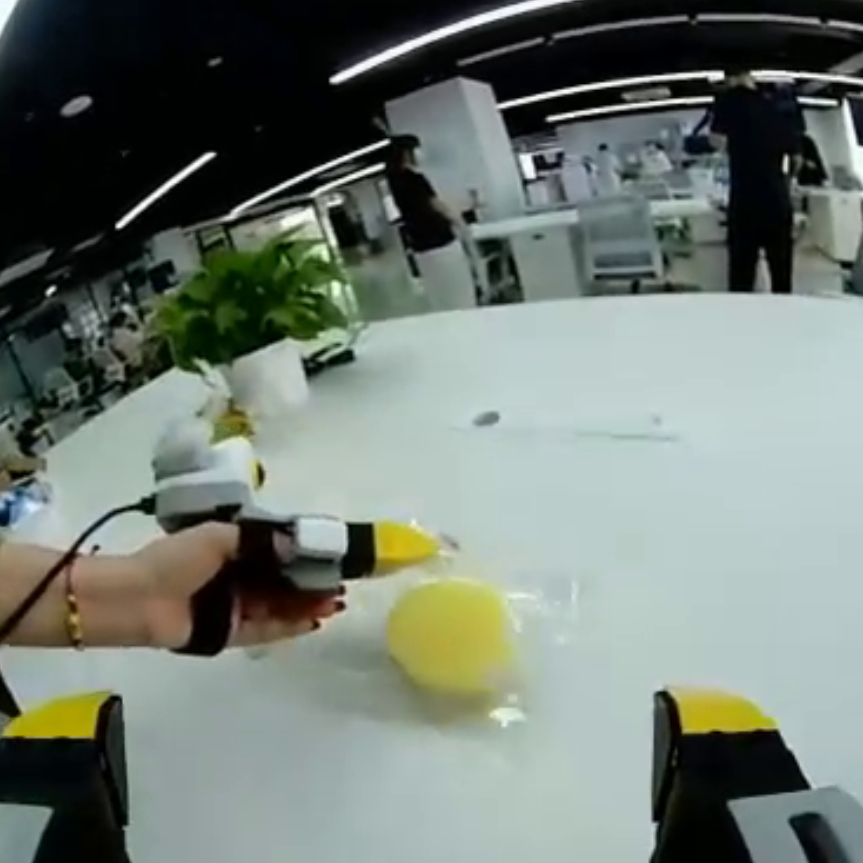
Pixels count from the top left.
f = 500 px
- To pick up the yellow silicone block near (450, 626), how wide is it across? Answer in centimeters. No need to be exact. Use a full sentence.
- Side to side, the width of the yellow silicone block near (450, 626) is about 8 cm.
- The yellow silicone block near (450, 626) — depth? Answer in centimeters. No need to be exact. Use a full sentence.
- In this image, the depth of the yellow silicone block near (450, 626) is roughly 30 cm.
- How far is the potted plant near (241, 316) from where the picture was taken? Answer in centimeters. No need to be exact. Use a full sentence.
- The distance between the lens and the potted plant near (241, 316) is 75 cm.
